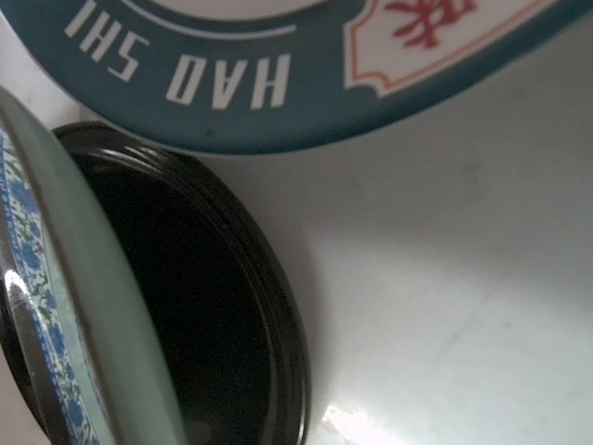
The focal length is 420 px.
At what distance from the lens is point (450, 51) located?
8.3 centimetres

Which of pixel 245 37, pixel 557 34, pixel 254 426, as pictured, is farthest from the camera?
pixel 254 426

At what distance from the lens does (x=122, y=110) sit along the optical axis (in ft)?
0.343

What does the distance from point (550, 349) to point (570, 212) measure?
1.19 inches

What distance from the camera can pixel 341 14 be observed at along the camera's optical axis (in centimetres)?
9.2

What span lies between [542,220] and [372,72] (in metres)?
0.052

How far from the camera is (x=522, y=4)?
79 millimetres

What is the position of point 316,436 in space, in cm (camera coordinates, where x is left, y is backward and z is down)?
(-0.6, -14.1, 6.8)

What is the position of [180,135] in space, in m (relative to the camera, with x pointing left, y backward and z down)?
(0.028, -0.100, -0.019)

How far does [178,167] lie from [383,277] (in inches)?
2.47

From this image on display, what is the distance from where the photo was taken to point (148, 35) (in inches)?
4.18

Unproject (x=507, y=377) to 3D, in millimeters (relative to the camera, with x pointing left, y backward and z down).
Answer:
(-51, -118, 37)

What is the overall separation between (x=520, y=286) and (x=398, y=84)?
0.057 m

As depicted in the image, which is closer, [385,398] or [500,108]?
[500,108]

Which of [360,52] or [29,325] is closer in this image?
[360,52]

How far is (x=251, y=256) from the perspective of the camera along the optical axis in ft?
0.381

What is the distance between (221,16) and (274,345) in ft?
0.258

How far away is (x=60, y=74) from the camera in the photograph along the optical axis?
107 millimetres

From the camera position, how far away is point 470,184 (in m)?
0.113

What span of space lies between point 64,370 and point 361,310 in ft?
0.341

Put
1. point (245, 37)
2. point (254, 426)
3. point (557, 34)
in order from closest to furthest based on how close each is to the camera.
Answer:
point (557, 34) → point (245, 37) → point (254, 426)

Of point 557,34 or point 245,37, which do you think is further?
point 245,37

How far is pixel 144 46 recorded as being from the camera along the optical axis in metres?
0.106
